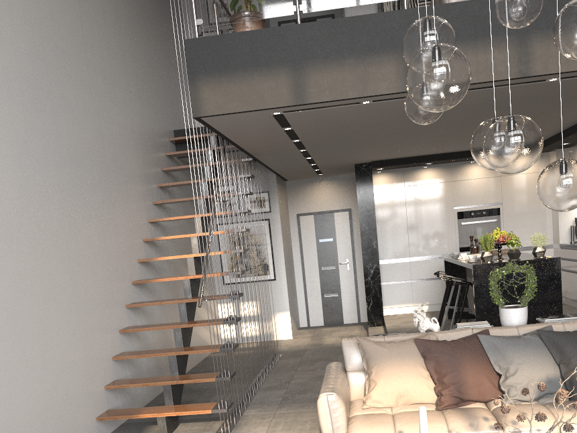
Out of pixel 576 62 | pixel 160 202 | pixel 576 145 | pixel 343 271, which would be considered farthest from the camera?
pixel 343 271

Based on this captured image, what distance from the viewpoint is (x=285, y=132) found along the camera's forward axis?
19.6 feet

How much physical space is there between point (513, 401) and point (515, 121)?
6.90ft

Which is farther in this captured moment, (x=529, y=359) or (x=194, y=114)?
(x=194, y=114)

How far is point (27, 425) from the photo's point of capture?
4015 millimetres

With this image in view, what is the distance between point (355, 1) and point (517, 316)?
2752mm

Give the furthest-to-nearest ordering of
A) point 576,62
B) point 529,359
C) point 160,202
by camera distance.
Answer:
point 160,202 > point 576,62 > point 529,359

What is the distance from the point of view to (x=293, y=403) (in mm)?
5566

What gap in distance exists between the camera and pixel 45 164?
4.87 metres

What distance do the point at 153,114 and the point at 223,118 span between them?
287 centimetres

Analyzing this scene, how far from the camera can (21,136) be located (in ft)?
15.1

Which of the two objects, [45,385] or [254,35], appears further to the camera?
[254,35]

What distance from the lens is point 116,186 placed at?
6.22 m

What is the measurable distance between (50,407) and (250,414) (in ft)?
5.95

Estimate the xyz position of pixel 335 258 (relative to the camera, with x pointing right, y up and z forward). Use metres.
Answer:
(0.84, -0.75, 10.54)

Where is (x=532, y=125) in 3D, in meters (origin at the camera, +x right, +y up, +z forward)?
(0.97, 0.36, 2.41)

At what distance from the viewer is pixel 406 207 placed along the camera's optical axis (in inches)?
369

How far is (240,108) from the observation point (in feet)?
16.1

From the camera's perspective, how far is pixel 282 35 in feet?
16.0

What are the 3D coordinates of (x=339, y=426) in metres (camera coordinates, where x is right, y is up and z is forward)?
(0.32, -1.31, 3.53)

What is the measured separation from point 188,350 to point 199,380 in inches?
15.9

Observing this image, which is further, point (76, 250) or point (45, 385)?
point (76, 250)

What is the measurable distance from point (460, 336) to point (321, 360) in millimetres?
3542
